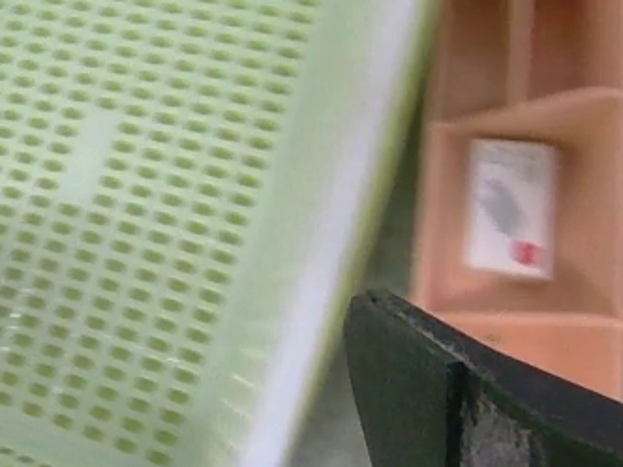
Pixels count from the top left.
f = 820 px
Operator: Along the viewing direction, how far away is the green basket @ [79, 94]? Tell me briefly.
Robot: Close to 39.9 cm.
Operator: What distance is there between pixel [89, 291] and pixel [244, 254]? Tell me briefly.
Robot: About 7.6 cm, straight-line.
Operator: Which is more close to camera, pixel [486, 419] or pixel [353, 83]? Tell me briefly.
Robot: Pixel [486, 419] is closer to the camera.
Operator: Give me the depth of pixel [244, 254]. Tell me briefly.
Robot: Its depth is about 38.1 cm.
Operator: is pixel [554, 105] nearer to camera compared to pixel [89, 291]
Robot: yes
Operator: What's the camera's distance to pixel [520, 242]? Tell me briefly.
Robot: 34.8 cm.
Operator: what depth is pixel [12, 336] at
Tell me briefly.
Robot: 37.3 cm from the camera.
